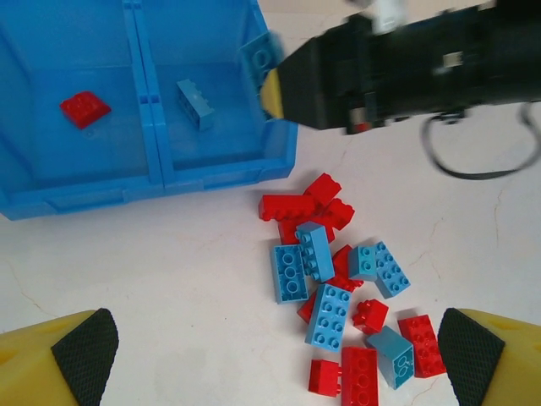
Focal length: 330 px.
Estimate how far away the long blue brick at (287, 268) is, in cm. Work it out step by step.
Actual span ≈ 6.4 cm
Edge pixels: (285, 245), (292, 301)
Span in pixels = sqrt((292 - 285)^2 + (301 - 245)^2) = 56 px
Distance = focal length * actual span / span in pixels = 330 * 6.4 / 56 = 37.7 cm
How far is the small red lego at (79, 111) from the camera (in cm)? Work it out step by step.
Actual span ≈ 4.3 cm
Edge pixels: (68, 118), (98, 99)
Span in pixels = sqrt((98 - 68)^2 + (118 - 99)^2) = 36 px
Distance = focal length * actual span / span in pixels = 330 * 4.3 / 36 = 39.4 cm
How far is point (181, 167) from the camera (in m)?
0.426
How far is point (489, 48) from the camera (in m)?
0.168
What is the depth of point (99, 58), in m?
0.447
